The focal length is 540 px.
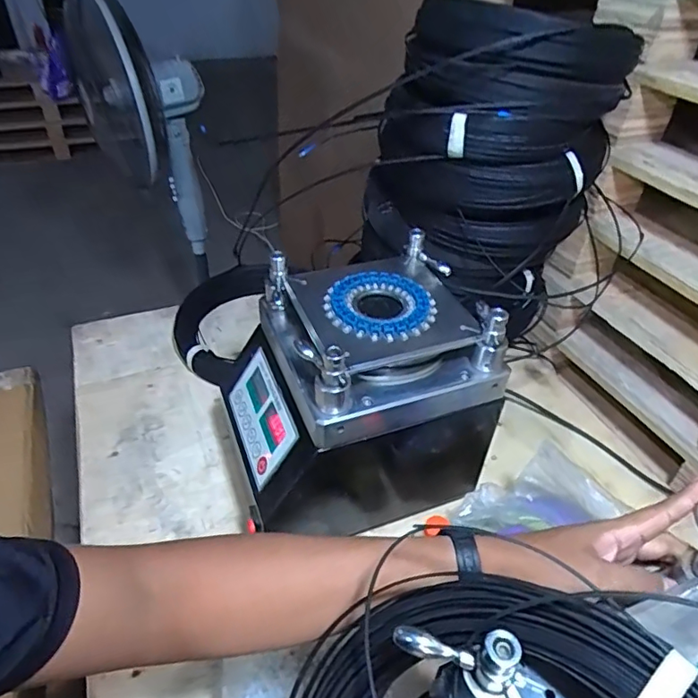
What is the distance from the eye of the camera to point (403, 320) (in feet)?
1.798

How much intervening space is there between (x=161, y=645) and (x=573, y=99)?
2.408 feet

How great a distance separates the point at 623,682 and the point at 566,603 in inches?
1.70

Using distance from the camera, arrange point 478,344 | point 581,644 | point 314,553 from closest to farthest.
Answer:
point 581,644 < point 314,553 < point 478,344

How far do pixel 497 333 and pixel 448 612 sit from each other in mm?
287

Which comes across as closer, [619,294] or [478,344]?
[478,344]

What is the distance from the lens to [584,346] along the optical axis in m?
1.028

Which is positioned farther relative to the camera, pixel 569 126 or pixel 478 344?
pixel 569 126

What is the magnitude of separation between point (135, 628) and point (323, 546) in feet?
0.434

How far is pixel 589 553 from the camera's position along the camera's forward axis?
372 millimetres

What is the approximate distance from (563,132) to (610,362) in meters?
0.462

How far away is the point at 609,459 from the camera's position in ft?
2.686

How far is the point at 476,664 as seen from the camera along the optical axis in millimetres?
302

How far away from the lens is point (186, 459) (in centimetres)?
73.8

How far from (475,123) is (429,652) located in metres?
0.603

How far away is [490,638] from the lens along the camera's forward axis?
29.3 cm

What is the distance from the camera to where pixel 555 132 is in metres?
0.706

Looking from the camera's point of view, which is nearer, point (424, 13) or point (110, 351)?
point (424, 13)

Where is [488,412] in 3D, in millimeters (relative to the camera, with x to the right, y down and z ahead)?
(175, 79, 673)

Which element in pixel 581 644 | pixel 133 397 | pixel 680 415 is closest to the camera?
pixel 581 644

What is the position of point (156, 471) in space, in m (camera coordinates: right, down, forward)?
(-0.262, 0.166, 0.728)

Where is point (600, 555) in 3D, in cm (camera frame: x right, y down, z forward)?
(17.4, 14.3, 37.3)

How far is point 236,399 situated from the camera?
0.667 metres
